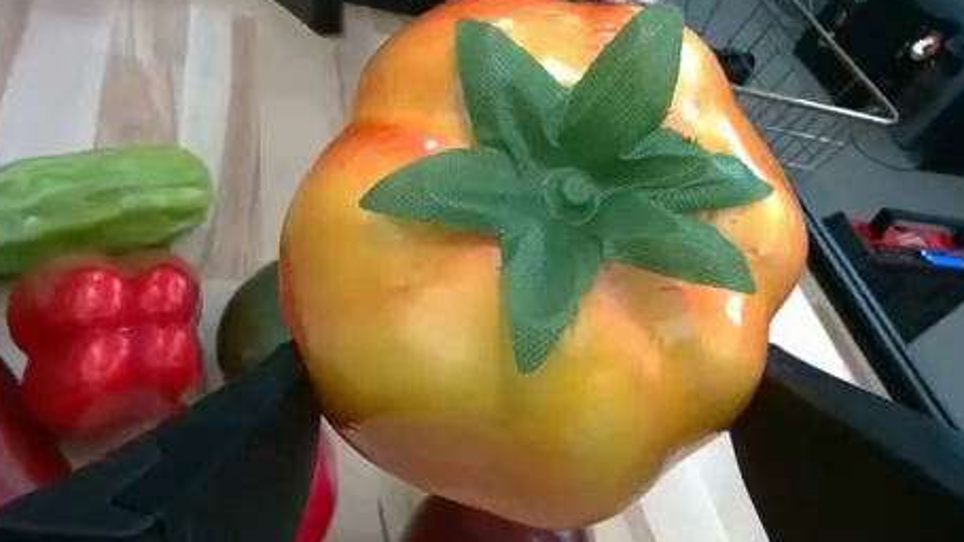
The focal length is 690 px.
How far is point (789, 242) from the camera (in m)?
0.091
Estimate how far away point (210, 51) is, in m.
0.444
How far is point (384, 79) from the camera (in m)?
0.094
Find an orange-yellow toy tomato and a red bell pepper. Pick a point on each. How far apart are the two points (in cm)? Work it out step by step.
Orange-yellow toy tomato: at (543, 236), depth ≈ 8.1 cm
Red bell pepper: at (104, 310), depth ≈ 22.4 cm
Difference across the image ≈ 13.1 cm
Depth difference = 22.4 - 8.1 = 14.3 cm
Distance = √(difference across the image² + depth difference²) = √(13.1² + 14.3²) = 19.4 cm
